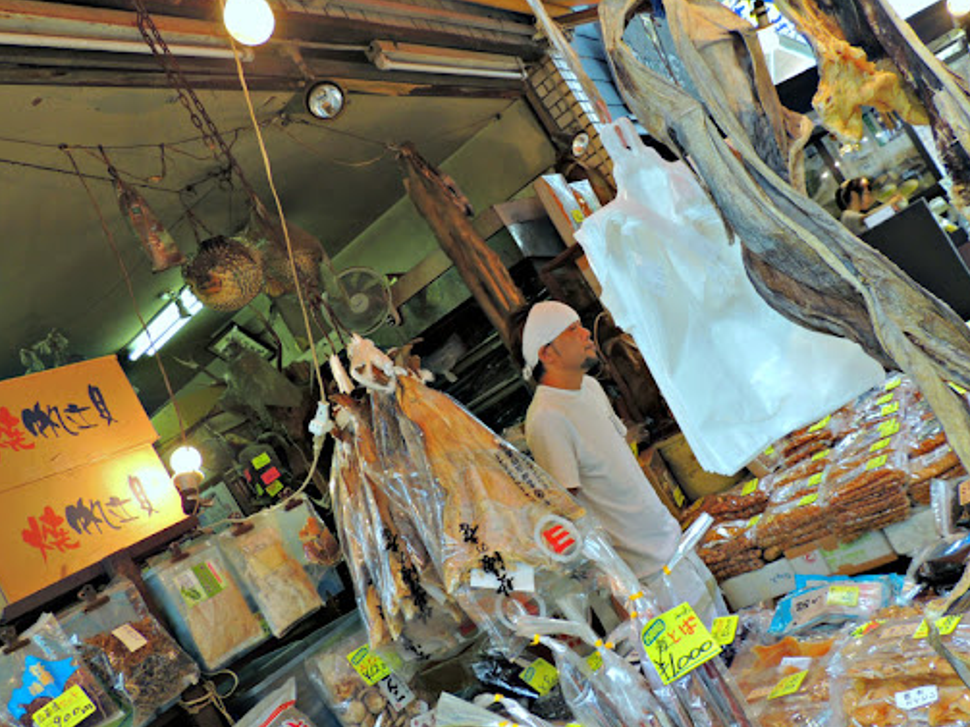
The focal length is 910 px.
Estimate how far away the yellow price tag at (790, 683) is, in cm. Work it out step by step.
Edge pixels: (767, 697), (808, 674)
Actual size ≈ 13.1 cm
Apparent size = √((808 − 767)² + (697 − 674)²) = 47 px
Distance from the camera = focal length × actual size ÷ apparent size = 910 × 13.1 ÷ 47 = 253.6 cm
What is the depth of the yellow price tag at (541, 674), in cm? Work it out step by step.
Edge pixels: (528, 664), (554, 687)
Actual size ≈ 11.7 cm
Apparent size = √((554 − 528)² + (687 − 664)²) = 35 px
Distance from the camera = focal length × actual size ÷ apparent size = 910 × 11.7 ÷ 35 = 304.2 cm
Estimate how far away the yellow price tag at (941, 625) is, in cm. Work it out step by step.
Edge pixels: (914, 630), (959, 623)
Actual size ≈ 10.7 cm
Apparent size = √((959 − 914)² + (630 − 623)²) = 46 px
Distance from the camera = focal length × actual size ÷ apparent size = 910 × 10.7 ÷ 46 = 211.7 cm
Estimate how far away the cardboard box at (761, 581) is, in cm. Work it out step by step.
Edge pixels: (725, 598), (793, 572)
Actual size ≈ 32.6 cm
Apparent size = √((793 − 725)² + (598 − 572)²) = 73 px
Distance from the camera = focal length × actual size ÷ apparent size = 910 × 32.6 ÷ 73 = 406.4 cm
